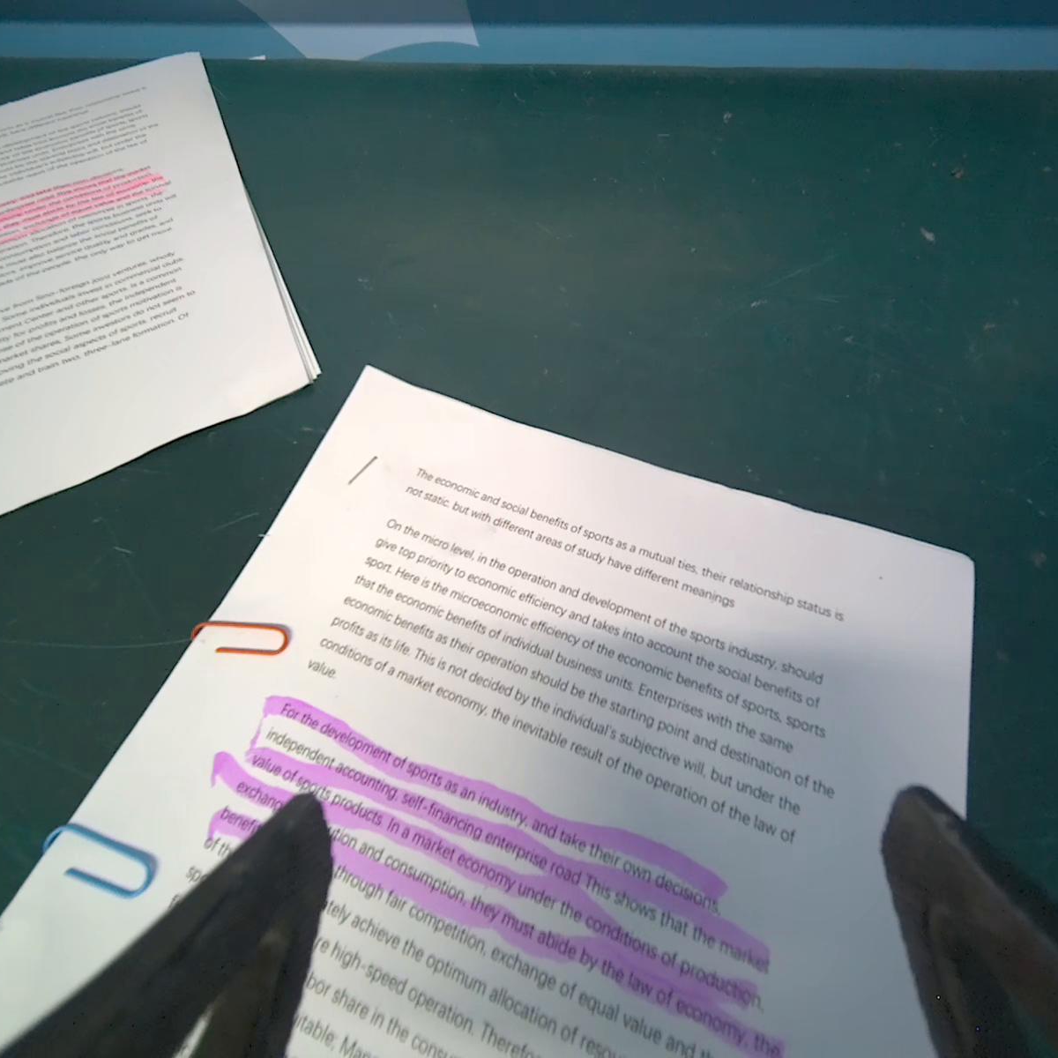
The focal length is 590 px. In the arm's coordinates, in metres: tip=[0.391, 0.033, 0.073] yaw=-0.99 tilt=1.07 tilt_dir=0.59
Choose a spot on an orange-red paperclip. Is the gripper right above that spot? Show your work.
Orange-red paperclip: at (243, 639)
Where the gripper would land: (604, 869)
Gap right in the image ≈ -0.109 m
Gap up in the image ≈ 0.055 m
Image right, in the arm's axes = (cos(yaw), sin(yaw)) = (cos(-0.99), sin(-0.99)) = (0.549, -0.836)
Image up, in the arm's axes = (-sin(yaw), cos(yaw)) = (0.836, 0.549)
Move = gap right · image right + gap up · image up = -0.109 · (0.549, -0.836) + 0.055 · (0.836, 0.549) = (-0.014, 0.121) m
Target = tip + move = (0.391, 0.033) + (-0.014, 0.121) = (0.377, 0.154) m
Length of the move = √((-0.014)² + 0.121²) = 0.122 m
Lined up (within 0.02 m)? 0.122 ≥ 0.02, so no
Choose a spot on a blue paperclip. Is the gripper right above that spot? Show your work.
Blue paperclip: at (101, 860)
Where the gripper would land: (604, 869)
Gap right in the image ≈ -0.127 m
Gap up in the image ≈ 0.001 m
Image right, in the arm's axes = (cos(yaw), sin(yaw)) = (cos(-0.99), sin(-0.99)) = (0.549, -0.836)
Image up, in the arm's axes = (-sin(yaw), cos(yaw)) = (0.836, 0.549)
Move = gap right · image right + gap up · image up = -0.127 · (0.549, -0.836) + 0.001 · (0.836, 0.549) = (-0.069, 0.107) m
Target = tip + move = (0.391, 0.033) + (-0.069, 0.107) = (0.322, 0.140) m
Length of the move = √((-0.069)² + 0.107²) = 0.127 m
Lined up (within 0.02 m)? 0.127 ≥ 0.02, so no
